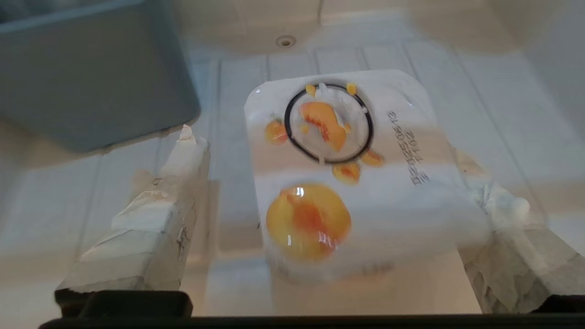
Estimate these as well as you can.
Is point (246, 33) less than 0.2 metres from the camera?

No.

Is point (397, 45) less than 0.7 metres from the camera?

Yes.

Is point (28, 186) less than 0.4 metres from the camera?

Yes.

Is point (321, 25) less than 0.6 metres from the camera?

Yes.

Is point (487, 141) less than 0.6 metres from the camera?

Yes.

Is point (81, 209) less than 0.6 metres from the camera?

Yes.

